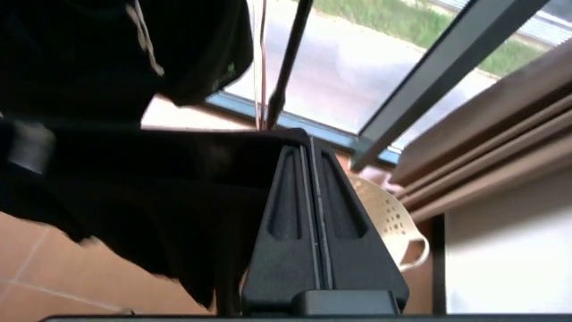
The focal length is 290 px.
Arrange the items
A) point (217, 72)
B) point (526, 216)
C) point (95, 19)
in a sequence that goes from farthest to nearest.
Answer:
point (526, 216)
point (217, 72)
point (95, 19)

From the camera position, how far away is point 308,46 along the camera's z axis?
114.2 cm

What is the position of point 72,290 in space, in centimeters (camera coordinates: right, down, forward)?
(-77.5, 46.9, 105.0)

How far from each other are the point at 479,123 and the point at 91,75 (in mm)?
1087

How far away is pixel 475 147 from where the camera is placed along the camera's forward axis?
1020 millimetres

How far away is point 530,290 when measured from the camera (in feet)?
3.060

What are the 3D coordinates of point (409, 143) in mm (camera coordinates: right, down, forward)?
(579, -86, 1335)

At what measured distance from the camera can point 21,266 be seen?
3.423 ft

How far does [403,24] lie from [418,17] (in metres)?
0.051

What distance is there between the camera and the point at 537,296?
907 millimetres

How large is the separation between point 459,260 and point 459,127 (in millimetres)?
607

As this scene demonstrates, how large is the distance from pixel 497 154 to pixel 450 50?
371 millimetres

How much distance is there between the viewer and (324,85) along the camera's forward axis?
4.285 feet

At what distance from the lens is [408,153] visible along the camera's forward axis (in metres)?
1.343

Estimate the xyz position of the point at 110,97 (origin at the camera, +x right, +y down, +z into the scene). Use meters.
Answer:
(-0.337, -0.125, 0.557)

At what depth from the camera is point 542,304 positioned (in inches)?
35.00

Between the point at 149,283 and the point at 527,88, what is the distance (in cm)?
141.5

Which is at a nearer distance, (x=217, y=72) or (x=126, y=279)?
(x=217, y=72)

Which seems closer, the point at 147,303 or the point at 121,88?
the point at 121,88

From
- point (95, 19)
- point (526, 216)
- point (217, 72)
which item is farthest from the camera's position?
point (526, 216)

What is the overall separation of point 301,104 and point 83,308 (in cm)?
122.4

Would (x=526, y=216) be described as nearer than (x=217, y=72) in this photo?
No

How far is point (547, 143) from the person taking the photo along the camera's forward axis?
2.722ft
